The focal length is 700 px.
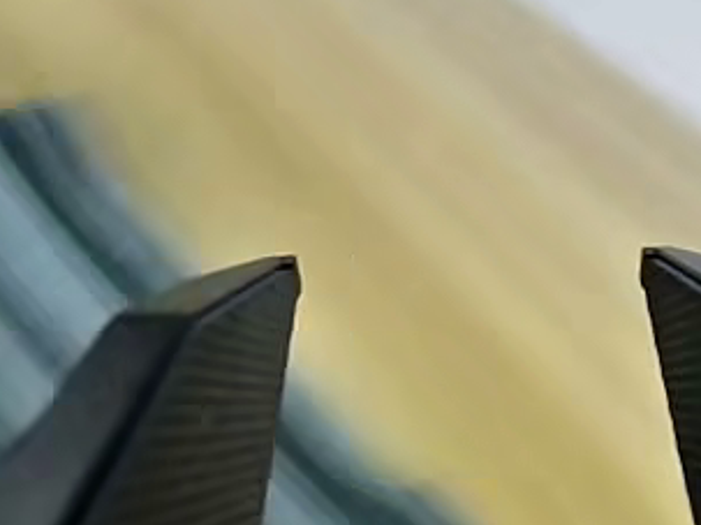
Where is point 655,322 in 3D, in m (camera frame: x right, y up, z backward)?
(0.042, -0.009, -0.092)

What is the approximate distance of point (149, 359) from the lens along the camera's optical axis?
75mm

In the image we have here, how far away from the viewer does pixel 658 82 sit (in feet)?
1.766

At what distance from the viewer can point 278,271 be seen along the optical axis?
3.95 inches

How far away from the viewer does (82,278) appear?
23.3 centimetres

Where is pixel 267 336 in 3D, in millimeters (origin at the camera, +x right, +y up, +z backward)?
(-10, -9, -97)

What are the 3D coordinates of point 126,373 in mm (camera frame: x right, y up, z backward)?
(-21, -10, -74)

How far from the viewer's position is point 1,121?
27.0 cm

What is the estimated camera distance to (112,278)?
0.237 m

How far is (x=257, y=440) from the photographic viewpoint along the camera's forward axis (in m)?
0.096

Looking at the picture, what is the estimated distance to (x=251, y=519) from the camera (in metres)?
0.094

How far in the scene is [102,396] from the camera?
0.237 feet
